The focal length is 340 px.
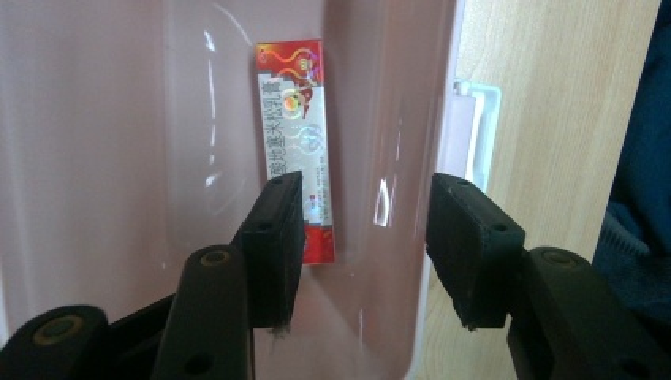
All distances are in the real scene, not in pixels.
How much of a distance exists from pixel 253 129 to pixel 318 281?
0.124 meters

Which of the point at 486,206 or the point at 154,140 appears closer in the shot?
the point at 486,206

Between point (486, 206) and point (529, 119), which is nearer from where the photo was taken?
point (486, 206)

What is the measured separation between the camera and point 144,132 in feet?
0.706

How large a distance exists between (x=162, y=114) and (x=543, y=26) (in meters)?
0.265

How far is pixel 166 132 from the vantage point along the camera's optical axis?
23.6 cm

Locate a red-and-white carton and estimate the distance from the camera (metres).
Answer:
[296,143], 0.214 metres

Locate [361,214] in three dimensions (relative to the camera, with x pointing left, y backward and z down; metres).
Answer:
(-0.019, -0.252, 0.018)

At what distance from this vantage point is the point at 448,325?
0.903ft

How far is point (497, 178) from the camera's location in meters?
0.252

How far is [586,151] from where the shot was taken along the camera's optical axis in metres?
0.252

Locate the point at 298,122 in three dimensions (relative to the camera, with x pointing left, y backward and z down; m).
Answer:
(0.023, -0.212, -0.042)

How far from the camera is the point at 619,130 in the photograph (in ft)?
0.821

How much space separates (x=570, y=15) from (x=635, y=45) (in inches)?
2.11

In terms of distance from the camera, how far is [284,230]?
79 millimetres

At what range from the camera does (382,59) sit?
0.229m

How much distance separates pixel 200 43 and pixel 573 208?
0.969ft

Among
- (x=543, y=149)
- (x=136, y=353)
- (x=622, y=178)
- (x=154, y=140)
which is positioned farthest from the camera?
(x=622, y=178)
